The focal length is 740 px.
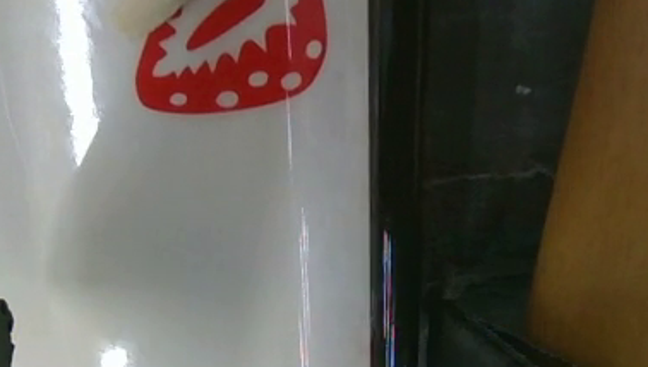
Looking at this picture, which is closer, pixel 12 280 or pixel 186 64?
pixel 186 64

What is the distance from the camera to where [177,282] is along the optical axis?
0.158 meters

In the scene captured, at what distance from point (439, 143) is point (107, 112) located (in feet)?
0.212

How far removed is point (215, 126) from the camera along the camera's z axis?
14.3 cm

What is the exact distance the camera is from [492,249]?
0.152 meters

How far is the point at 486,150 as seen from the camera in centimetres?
14.4

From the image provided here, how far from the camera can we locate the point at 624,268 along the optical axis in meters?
0.114

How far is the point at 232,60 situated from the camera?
0.137 m

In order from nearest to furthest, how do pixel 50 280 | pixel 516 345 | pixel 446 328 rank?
pixel 516 345, pixel 446 328, pixel 50 280

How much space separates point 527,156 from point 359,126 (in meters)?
0.032

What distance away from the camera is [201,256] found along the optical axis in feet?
0.507

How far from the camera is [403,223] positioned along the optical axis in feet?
0.486

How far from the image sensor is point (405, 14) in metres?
0.131

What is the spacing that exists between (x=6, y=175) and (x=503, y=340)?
0.343 ft

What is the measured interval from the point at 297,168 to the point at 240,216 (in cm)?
1.6

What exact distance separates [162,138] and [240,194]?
19 mm

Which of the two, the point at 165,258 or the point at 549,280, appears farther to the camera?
the point at 165,258

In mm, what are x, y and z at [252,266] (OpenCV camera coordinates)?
(-15, 18, 155)

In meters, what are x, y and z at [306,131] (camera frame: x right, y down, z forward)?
(-0.004, -0.010, 0.142)

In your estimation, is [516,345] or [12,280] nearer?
[516,345]

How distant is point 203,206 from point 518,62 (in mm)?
65

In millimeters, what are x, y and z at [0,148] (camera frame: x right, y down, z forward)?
(-68, -8, 149)

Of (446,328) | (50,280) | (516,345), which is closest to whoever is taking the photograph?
(516,345)
